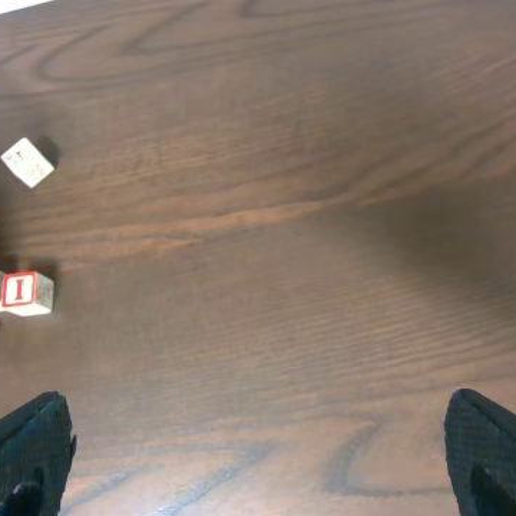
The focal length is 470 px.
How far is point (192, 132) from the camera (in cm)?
46.3
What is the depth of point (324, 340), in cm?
37.9
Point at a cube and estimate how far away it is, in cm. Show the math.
Location: (25, 285)
Opposite edges: (28, 271), (28, 316)
Apparent span = 316 − 271 = 45 px
Real span ≈ 3.9 cm
Depth = focal length × real span / apparent span = 470 × 3.9 / 45 = 40.7 cm
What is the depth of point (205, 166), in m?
0.448
